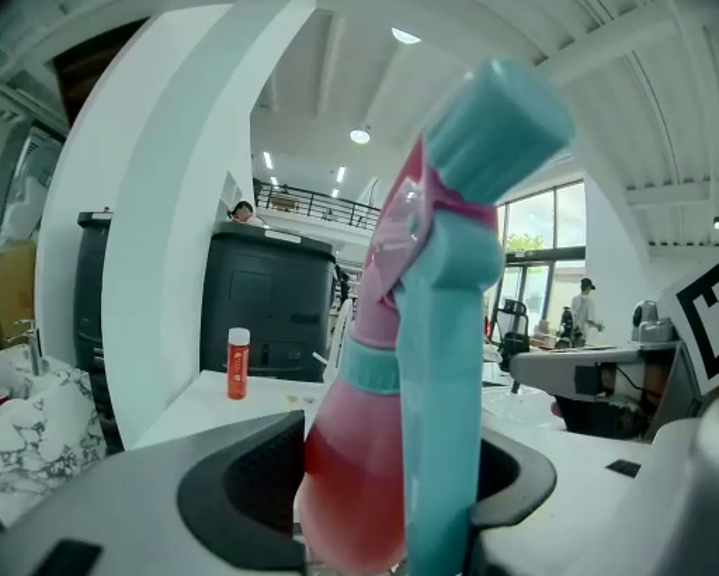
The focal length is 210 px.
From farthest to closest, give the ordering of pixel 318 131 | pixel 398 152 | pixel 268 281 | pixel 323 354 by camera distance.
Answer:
pixel 398 152 → pixel 318 131 → pixel 323 354 → pixel 268 281

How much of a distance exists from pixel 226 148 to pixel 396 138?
6.368 metres

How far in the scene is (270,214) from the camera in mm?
5473

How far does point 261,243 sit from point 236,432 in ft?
2.630

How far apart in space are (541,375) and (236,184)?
304.8 cm

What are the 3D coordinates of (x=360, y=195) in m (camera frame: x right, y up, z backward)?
(0.007, 3.004, -6.738)

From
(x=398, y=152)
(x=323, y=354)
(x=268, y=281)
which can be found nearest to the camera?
(x=268, y=281)

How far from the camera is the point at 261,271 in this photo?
0.780 meters

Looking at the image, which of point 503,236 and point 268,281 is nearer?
point 268,281

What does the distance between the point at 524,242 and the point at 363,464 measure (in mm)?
6694

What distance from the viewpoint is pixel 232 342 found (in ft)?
1.763

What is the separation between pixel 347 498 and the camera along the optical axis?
0.221ft

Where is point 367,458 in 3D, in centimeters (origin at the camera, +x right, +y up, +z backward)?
(0.2, -6.7, -6.8)

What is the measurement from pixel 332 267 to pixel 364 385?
899 mm

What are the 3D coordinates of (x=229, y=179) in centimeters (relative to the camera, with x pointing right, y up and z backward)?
(-142.6, 122.7, -206.6)

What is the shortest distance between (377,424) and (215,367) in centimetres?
88.1

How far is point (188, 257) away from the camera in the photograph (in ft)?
1.745

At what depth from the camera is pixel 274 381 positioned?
711mm

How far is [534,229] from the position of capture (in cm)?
457.1

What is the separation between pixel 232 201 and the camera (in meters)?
2.290

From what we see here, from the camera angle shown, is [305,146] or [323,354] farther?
[305,146]

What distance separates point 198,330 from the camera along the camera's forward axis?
0.638 meters

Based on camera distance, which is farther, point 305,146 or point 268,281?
point 305,146
